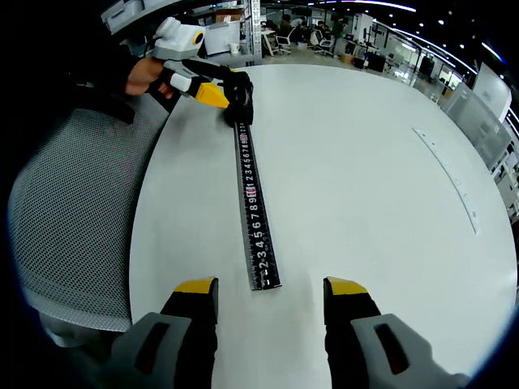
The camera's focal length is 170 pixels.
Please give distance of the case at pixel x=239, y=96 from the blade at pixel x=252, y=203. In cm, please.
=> Just about 17.2 centimeters.
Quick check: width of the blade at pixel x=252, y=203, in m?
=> Just about 0.026 meters.
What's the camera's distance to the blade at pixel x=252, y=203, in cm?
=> I'd estimate 17.8 centimeters.
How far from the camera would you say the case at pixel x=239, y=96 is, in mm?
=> 230 millimeters from the camera.
